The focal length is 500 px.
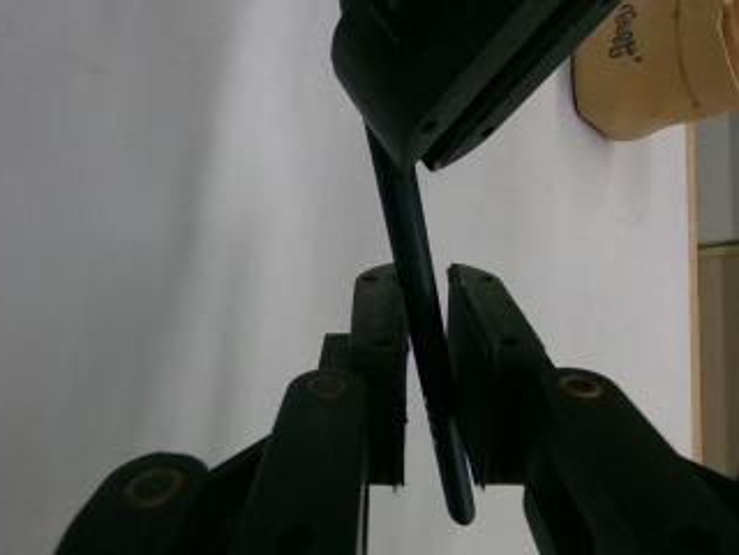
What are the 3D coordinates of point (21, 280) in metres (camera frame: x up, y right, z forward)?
(-0.001, -0.077, 0.112)

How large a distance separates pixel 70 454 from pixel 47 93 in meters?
0.08

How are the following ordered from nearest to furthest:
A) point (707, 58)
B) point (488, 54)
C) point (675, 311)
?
1. point (488, 54)
2. point (707, 58)
3. point (675, 311)

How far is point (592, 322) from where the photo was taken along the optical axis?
284 millimetres

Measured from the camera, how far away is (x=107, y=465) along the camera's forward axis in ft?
0.39

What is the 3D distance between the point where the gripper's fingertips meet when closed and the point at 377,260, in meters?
0.07

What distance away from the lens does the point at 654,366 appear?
1.105 feet

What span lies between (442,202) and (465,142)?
0.12 metres

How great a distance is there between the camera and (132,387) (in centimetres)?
12.5

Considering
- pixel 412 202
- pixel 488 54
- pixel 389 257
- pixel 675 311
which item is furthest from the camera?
pixel 675 311

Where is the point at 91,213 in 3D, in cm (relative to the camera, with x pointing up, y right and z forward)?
(1.5, -6.7, 12.3)

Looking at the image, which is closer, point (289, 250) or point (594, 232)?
point (289, 250)

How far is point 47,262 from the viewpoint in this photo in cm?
11.6

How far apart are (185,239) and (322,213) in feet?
0.15

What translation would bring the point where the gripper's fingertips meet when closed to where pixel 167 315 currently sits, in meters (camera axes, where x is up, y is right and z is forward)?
(-0.004, -0.064, 0.020)

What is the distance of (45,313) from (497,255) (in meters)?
0.18

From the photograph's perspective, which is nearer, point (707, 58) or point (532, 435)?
point (532, 435)

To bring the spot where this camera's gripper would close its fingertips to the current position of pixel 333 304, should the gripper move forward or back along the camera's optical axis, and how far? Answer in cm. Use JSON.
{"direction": "forward", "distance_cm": 5.5}

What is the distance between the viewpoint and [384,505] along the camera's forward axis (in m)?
0.17

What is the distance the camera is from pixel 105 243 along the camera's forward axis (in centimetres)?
12.4

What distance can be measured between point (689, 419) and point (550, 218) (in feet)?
0.75

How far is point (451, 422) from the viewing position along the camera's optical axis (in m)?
0.08

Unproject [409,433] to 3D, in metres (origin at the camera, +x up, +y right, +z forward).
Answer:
(-0.057, 0.015, 0.184)

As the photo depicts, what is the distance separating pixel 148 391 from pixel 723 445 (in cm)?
146.0

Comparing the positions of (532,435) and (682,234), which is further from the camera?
(682,234)

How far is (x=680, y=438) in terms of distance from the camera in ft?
1.17

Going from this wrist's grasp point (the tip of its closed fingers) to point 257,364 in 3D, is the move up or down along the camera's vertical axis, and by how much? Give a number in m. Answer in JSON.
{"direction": "down", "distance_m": 0.019}
